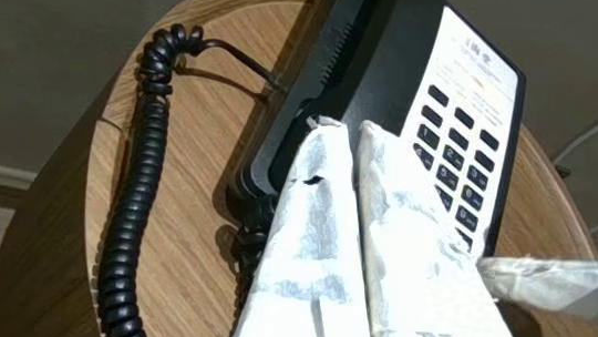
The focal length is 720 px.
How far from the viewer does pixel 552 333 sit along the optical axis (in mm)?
474

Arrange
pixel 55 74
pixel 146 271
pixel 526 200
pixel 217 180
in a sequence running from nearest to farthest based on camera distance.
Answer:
pixel 146 271 < pixel 217 180 < pixel 526 200 < pixel 55 74

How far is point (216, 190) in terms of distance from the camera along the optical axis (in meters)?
0.361

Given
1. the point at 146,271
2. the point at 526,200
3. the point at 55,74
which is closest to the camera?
the point at 146,271

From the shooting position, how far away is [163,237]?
0.328 meters

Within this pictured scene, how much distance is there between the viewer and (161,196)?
338 millimetres

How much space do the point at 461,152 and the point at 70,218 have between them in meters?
0.226

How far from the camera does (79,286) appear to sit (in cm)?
29.6

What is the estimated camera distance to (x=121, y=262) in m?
0.292

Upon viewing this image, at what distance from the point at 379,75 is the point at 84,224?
0.180 m

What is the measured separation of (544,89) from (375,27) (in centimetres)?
47.1

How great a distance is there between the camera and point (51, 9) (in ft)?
2.079

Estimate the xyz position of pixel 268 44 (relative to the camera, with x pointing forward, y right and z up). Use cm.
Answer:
(43.5, -1.8, 7.4)

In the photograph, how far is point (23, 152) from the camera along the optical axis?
2.721ft

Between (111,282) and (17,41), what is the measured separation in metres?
0.450

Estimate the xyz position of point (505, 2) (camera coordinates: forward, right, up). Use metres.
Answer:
(0.680, 0.194, 0.155)

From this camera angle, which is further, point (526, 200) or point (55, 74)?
point (55, 74)

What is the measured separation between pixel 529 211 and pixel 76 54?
43.6 centimetres

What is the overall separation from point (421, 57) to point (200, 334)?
0.699 feet

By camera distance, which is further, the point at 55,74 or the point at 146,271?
the point at 55,74

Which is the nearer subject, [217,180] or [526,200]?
[217,180]

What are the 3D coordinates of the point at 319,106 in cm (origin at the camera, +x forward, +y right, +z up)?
(37.1, 1.1, 3.2)

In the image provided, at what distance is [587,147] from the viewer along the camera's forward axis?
3.114 ft
